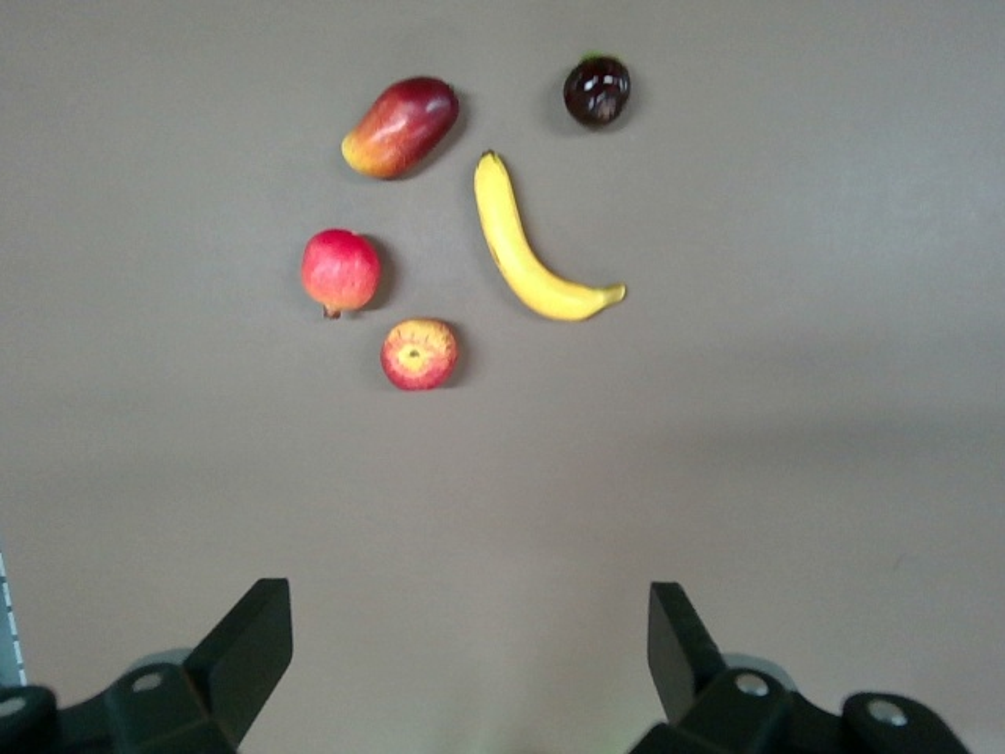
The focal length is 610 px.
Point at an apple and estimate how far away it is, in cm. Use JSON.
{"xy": [420, 346], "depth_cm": 57.7}
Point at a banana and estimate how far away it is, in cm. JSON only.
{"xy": [550, 294], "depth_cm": 58.2}
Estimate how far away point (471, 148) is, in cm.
60.6
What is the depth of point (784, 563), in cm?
63.2
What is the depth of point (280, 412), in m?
0.675
